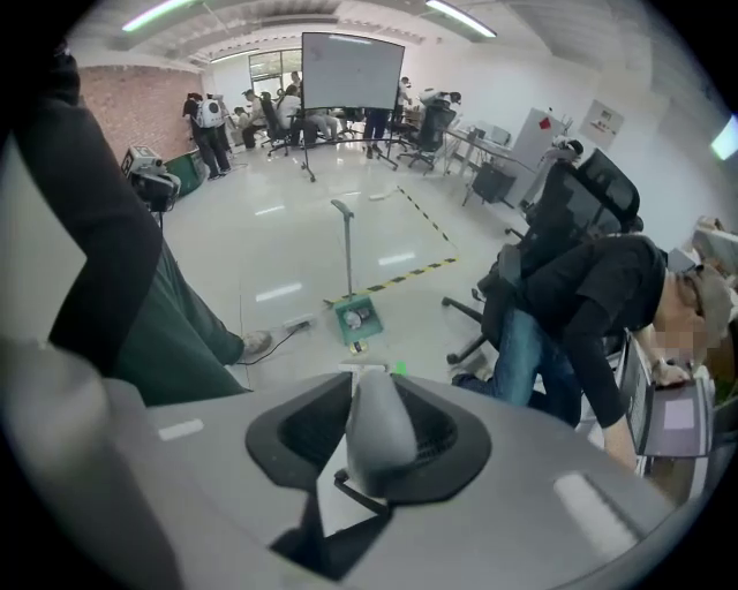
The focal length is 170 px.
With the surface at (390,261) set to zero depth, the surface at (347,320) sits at -0.30 m.
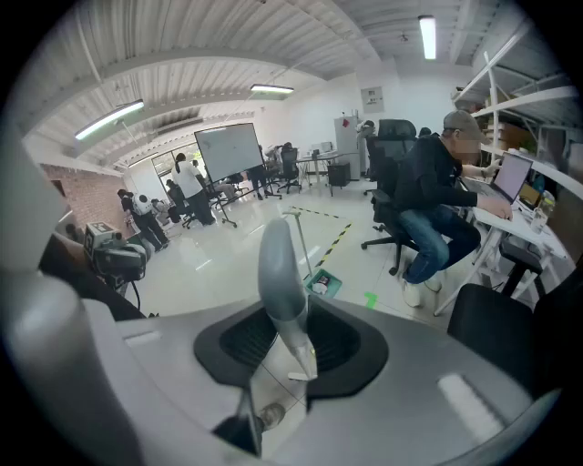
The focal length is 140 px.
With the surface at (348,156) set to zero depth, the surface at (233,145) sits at -0.68 m.
